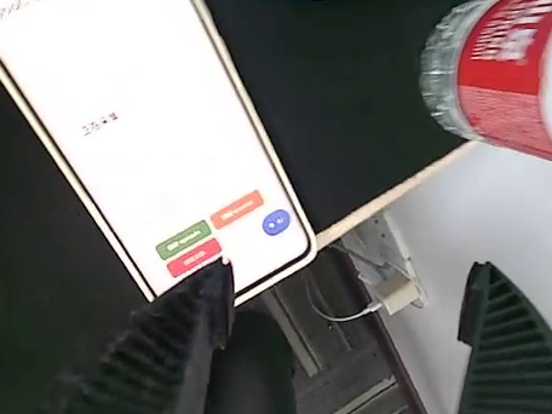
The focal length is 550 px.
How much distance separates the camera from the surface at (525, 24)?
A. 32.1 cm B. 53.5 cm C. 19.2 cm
C.

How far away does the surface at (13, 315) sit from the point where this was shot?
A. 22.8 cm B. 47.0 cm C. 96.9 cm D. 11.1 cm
A.

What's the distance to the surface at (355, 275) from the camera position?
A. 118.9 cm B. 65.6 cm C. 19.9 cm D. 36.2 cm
A.

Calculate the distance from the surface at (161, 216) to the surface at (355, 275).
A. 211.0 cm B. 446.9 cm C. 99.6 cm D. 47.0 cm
C.

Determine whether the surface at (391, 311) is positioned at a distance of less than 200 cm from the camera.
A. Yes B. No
A.

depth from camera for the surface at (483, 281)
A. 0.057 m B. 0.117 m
B.

